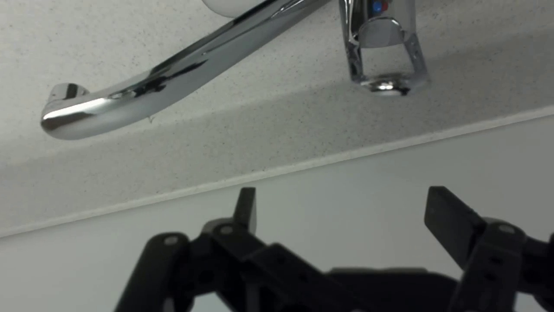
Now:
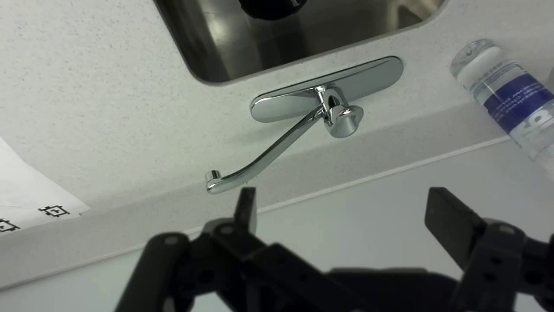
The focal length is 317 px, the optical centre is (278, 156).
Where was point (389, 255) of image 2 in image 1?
hidden
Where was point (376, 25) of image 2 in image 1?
out of view
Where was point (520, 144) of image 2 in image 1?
out of view
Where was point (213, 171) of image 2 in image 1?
[71, 86]
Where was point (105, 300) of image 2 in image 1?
out of view
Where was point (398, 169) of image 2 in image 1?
[484, 124]
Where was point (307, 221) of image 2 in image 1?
[299, 209]
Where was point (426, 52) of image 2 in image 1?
out of view
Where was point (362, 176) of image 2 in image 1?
[410, 134]
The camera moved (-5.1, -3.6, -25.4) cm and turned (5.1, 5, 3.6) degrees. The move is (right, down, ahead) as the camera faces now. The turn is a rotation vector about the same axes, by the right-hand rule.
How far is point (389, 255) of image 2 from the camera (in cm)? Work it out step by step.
Same point in image 1: hidden, so can't triangulate
Depth by eye: about 47.9 cm
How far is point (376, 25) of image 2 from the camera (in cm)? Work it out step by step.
Same point in image 1: out of view, so can't triangulate
Depth by eye: about 50.9 cm
